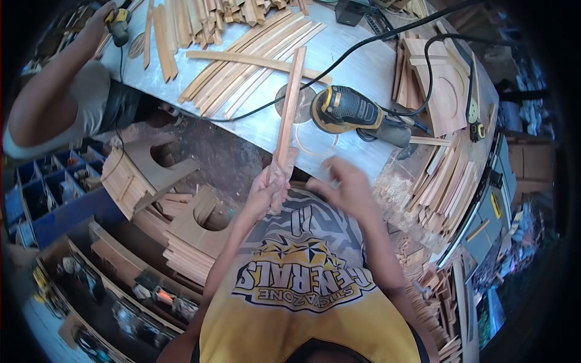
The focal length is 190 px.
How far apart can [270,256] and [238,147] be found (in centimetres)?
112.3

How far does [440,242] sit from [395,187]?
1.368 feet

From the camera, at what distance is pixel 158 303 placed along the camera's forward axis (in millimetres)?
681

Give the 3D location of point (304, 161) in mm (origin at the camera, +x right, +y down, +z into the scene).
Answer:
(56, -77, 483)

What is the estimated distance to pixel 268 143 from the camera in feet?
1.54

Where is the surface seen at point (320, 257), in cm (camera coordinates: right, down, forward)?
(6.0, 10.7, 28.2)

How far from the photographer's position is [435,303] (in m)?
1.24

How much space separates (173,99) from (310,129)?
1.304 feet

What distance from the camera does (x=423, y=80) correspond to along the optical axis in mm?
279

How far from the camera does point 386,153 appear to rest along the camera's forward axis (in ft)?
1.56

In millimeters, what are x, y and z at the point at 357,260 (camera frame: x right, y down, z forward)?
(175, 162, 391)

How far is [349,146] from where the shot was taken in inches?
18.63

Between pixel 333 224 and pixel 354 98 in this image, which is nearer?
pixel 354 98

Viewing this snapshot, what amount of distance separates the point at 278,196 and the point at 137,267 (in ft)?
3.09

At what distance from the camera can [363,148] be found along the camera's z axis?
473 mm

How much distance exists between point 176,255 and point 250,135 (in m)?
0.86

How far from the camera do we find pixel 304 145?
474mm

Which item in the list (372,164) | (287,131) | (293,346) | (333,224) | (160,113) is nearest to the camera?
(293,346)

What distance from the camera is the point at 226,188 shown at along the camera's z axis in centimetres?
136.7

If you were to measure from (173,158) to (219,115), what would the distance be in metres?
1.09

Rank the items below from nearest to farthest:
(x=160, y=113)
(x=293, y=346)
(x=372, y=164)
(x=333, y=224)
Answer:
(x=293, y=346)
(x=333, y=224)
(x=372, y=164)
(x=160, y=113)

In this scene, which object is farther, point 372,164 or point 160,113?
point 160,113
